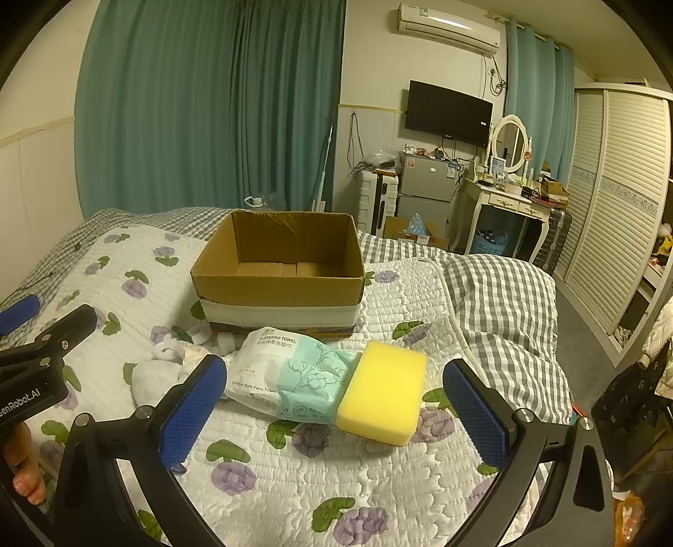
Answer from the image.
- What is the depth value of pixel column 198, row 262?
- approximately 30.5 centimeters
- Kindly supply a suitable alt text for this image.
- A robotic gripper faces household items and a cardboard box on a bed in a furnished bedroom.
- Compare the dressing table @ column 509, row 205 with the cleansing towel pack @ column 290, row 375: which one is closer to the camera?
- the cleansing towel pack
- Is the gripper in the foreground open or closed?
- The gripper is open, with its two blue-padded jaws held apart.
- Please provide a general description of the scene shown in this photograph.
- The photograph shows a bedroom in which several items, including an open cardboard box, a packet of cleansing towels and a yellow sponge, rest on a bed with a floral quilt. Teal curtains, a wall-mounted television, an air conditioner, a dressing table with a mirror and a white wardrobe are visible in the background. Parts of black grippers with blue pads appear in the foreground.
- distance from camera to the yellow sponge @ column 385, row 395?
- approximately 21.5 centimeters
